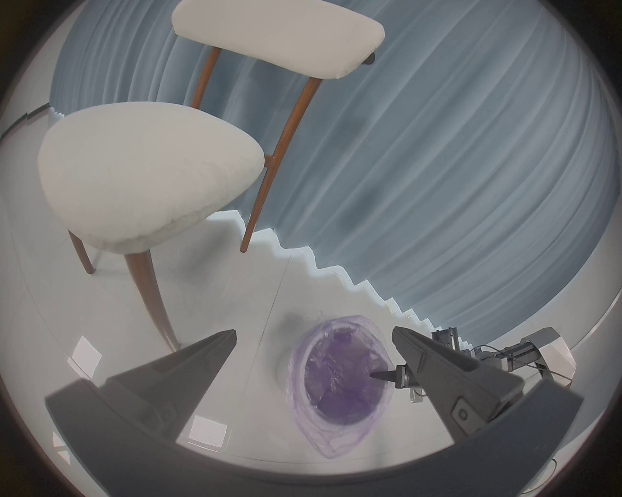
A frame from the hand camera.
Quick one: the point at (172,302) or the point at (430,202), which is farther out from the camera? point at (430,202)
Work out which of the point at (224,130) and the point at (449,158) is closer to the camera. point at (224,130)
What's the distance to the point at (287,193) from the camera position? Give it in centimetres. 62.5
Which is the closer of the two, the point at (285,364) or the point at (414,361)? point at (414,361)
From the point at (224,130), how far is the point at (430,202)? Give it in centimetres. 68.0
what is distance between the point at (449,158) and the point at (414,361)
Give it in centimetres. 65.2
